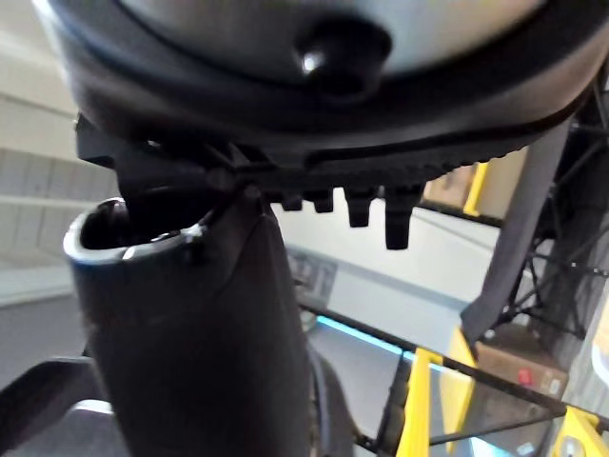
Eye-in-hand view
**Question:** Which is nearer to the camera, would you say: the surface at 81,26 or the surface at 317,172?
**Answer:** the surface at 81,26

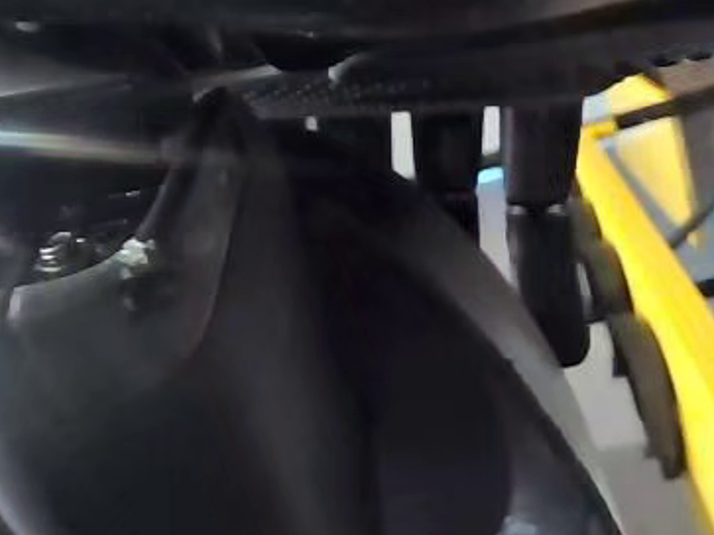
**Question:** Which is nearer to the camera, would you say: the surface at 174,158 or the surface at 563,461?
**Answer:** the surface at 174,158

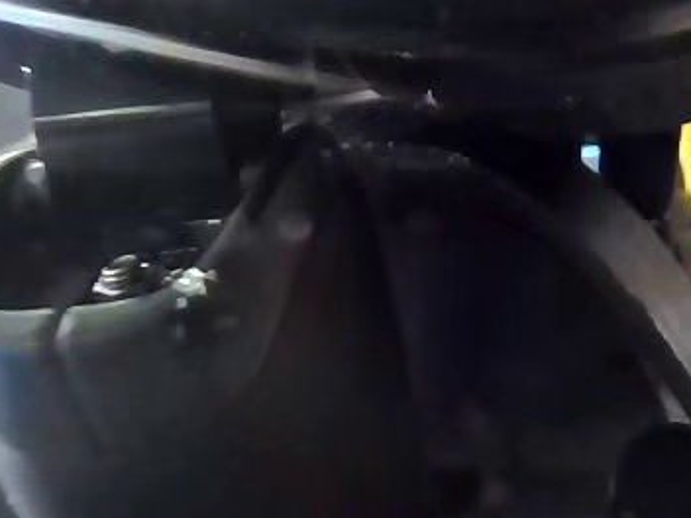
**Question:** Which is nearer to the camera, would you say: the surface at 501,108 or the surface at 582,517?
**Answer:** the surface at 501,108

